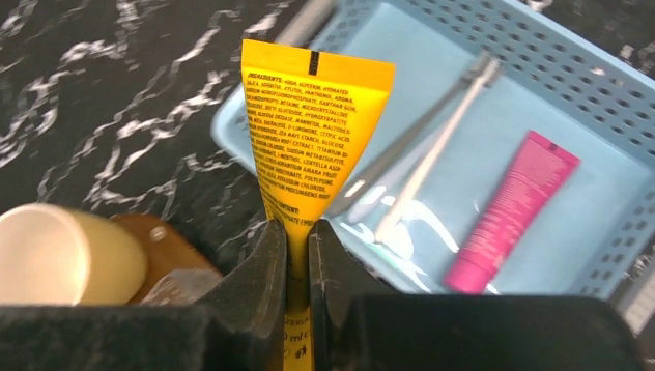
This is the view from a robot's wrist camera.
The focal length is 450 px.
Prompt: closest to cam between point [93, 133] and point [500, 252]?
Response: Point [500, 252]

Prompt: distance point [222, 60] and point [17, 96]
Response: Approximately 21.8 centimetres

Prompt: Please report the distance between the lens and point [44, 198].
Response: Approximately 41.4 centimetres

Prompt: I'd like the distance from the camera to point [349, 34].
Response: Approximately 40.2 centimetres

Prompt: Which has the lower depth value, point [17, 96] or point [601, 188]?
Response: Point [601, 188]

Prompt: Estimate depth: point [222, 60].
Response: Approximately 42.2 centimetres

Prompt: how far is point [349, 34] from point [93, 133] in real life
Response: Approximately 26.1 centimetres

